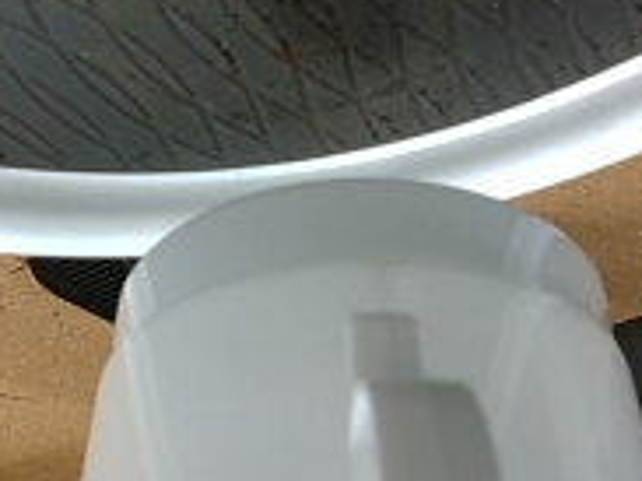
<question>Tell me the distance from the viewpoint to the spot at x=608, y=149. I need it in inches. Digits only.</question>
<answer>8.0</answer>
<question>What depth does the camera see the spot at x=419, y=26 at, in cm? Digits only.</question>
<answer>18.6</answer>
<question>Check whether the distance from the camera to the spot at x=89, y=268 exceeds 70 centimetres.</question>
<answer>no</answer>
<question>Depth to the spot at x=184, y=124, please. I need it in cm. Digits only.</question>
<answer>20.2</answer>
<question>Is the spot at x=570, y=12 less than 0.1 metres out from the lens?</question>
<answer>no</answer>
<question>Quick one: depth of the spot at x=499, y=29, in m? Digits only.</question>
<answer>0.188</answer>
